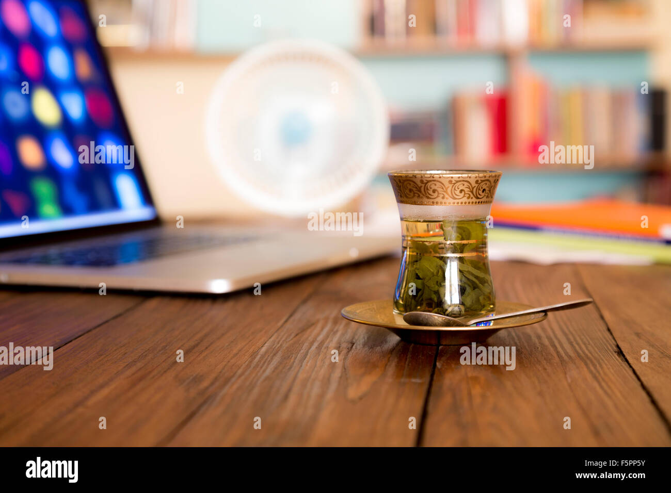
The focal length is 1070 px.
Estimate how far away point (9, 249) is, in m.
0.907
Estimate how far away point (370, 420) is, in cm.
55.6
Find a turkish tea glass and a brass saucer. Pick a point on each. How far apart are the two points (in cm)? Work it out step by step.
Turkish tea glass: pixel (445, 241), depth ≈ 65.4 cm
Brass saucer: pixel (435, 334), depth ≈ 64.6 cm
Difference across the image ≈ 5.7 cm
Depth difference = 65.4 − 64.6 = 0.8 cm
Distance = √(difference across the image² + depth difference²) = √(5.7² + 0.8²) = 5.8 cm
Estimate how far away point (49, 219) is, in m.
0.962
